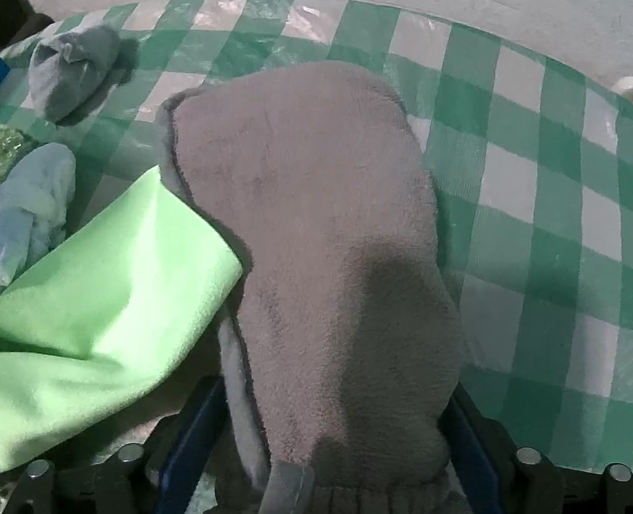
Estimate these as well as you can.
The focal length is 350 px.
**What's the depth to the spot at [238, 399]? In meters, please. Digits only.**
0.094

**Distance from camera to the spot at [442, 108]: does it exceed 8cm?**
Yep

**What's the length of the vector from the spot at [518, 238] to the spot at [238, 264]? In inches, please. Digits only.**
4.7

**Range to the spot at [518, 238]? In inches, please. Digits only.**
5.4

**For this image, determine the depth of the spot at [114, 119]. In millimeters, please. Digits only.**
162

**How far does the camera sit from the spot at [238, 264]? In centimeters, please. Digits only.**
10.6

